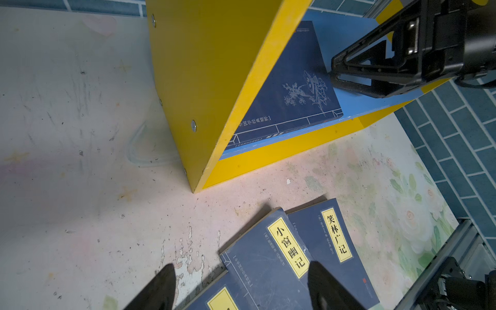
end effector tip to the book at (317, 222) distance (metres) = 0.29
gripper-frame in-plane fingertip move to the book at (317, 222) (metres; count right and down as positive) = [0.15, 0.15]
